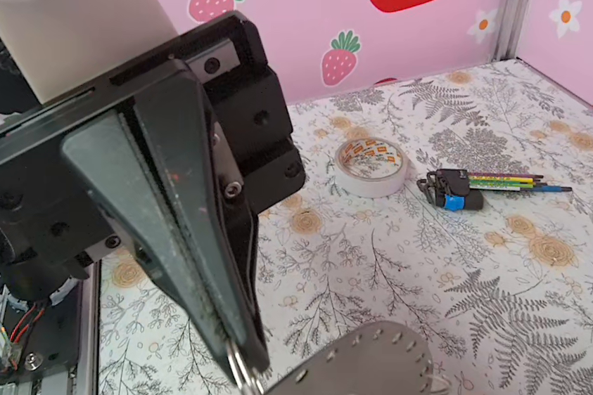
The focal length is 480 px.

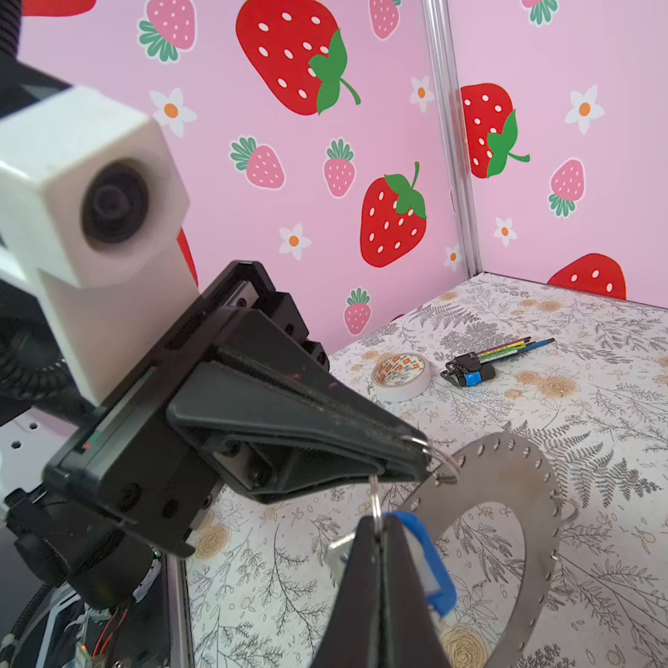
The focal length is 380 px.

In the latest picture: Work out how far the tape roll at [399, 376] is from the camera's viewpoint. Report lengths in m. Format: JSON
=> {"answer_m": 0.575}
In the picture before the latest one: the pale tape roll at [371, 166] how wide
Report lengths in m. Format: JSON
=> {"answer_m": 0.092}
